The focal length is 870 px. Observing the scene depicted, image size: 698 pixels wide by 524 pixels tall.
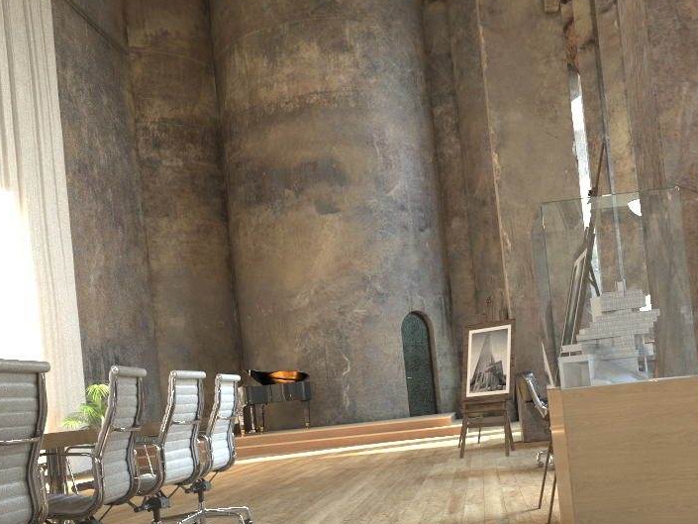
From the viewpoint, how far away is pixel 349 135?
19065 millimetres

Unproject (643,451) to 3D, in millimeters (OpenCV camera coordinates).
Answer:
(1259, 803, 3591)

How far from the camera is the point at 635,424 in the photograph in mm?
3612

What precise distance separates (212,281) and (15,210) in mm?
6730

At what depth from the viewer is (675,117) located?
469 centimetres

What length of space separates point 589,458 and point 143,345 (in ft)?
51.6

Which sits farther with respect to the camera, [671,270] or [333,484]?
[671,270]

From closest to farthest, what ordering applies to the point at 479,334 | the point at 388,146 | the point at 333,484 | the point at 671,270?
the point at 333,484, the point at 479,334, the point at 388,146, the point at 671,270

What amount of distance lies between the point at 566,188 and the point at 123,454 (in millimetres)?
8761

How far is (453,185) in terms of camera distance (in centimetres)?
2045

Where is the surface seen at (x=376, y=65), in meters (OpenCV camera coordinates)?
(0.62, -4.19, 19.55)

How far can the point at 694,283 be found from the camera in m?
4.55

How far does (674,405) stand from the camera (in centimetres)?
360

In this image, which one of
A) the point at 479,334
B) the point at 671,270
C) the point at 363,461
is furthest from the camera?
the point at 671,270

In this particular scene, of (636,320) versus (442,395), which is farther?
(636,320)

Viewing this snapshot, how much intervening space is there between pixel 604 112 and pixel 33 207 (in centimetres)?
891

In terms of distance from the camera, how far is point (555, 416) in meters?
4.01

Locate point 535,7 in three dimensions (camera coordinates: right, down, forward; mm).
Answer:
(2510, -3384, 12075)

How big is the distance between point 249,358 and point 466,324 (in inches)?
197

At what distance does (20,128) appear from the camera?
47.0 ft

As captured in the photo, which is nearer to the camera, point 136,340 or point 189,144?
point 136,340

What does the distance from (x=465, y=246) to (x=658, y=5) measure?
15484 mm

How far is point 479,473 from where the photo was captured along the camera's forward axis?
7677mm
